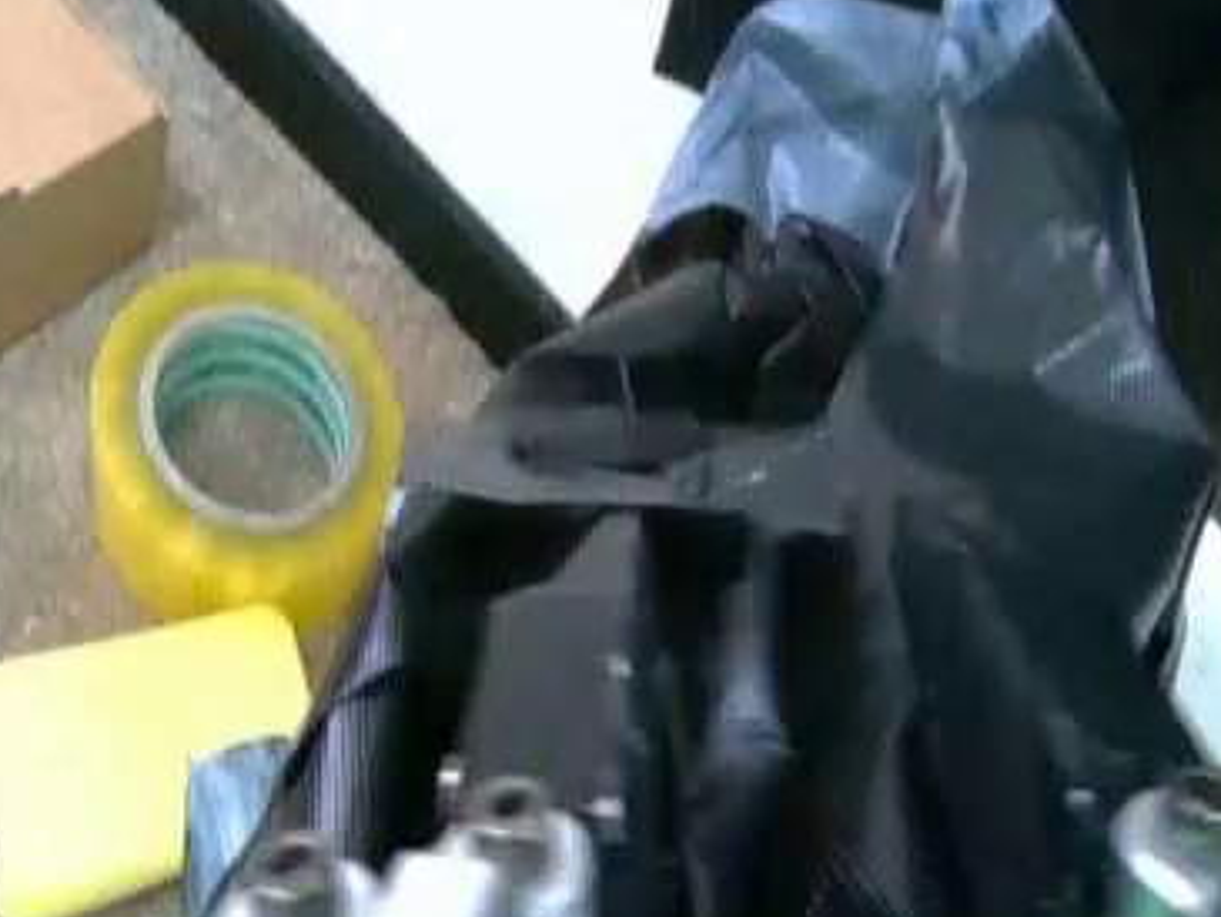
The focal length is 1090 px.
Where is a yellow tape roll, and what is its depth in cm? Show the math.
Location: (215, 329)
Edges: (91, 446), (399, 446)
Size in pixels = 399 - 91 = 308 px
Real size ≈ 11.8 cm
Depth = focal length · real size / size in pixels = 1090 · 11.8 / 308 = 41.8 cm
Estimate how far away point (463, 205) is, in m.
0.531
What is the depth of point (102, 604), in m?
0.434
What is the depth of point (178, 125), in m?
0.545
